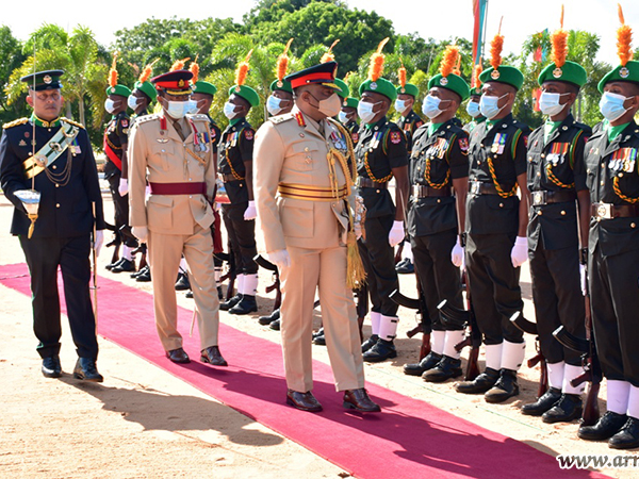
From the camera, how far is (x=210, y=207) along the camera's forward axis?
7.02 meters

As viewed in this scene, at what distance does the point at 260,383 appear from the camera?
6.31 metres

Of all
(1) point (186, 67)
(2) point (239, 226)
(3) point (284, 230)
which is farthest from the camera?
(1) point (186, 67)

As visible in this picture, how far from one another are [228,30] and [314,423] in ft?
170

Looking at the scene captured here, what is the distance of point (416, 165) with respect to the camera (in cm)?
666

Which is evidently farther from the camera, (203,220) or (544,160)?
(203,220)

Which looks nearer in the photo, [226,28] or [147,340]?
[147,340]

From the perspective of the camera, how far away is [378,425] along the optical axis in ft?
17.5

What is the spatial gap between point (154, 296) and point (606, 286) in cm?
363

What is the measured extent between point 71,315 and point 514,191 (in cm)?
336

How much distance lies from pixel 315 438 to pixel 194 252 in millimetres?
2383

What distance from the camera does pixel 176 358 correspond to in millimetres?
6920

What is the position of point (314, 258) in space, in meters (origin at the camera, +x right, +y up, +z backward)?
(-0.03, -0.12, -5.59)

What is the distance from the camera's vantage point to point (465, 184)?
6.39 metres

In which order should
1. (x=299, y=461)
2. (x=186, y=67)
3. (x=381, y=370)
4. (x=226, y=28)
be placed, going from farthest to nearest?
1. (x=226, y=28)
2. (x=186, y=67)
3. (x=381, y=370)
4. (x=299, y=461)

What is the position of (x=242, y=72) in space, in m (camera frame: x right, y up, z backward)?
(-0.87, 1.87, -9.48)

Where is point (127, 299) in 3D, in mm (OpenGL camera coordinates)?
(-2176, -681, -9574)

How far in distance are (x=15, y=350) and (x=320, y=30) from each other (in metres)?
48.7

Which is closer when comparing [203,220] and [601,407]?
[601,407]

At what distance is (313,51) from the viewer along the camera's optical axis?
33.3 m

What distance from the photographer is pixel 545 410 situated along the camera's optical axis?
559 cm

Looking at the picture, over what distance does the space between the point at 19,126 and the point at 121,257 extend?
5.57 m

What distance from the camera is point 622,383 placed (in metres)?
5.11
